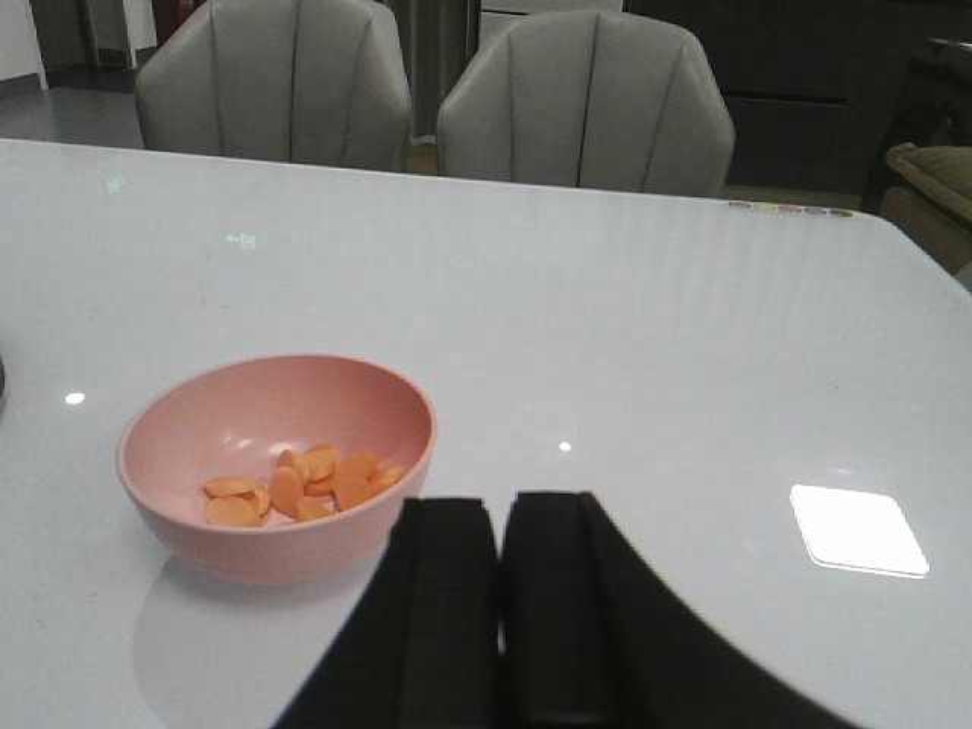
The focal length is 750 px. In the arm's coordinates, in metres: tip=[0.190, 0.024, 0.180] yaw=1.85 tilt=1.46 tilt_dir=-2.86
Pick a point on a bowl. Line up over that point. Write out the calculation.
Bowl: at (228, 418)
Going straight down, the gripper lands at: (501, 552)
Gap right in the picture ≈ -0.131 m
Gap up in the picture ≈ 0.230 m
Picture right, in the arm's axes = (cos(yaw), sin(yaw)) = (cos(1.85), sin(1.85)) = (-0.276, 0.961)
Picture up, in the arm's axes = (-sin(yaw), cos(yaw)) = (-0.961, -0.276)
Move = gap right × picture right + gap up × picture up = -0.131 × (-0.276, 0.961) + 0.230 × (-0.961, -0.276) = (-0.185, -0.189) m
Goal = tip + move = (0.190, 0.024) + (-0.185, -0.189) = (0.005, -0.165) m
Length of the move = √((-0.185)² + (-0.189)²) = 0.264 m
Lined up already (within 0.02 m)? 0.264 ≥ 0.02, so no
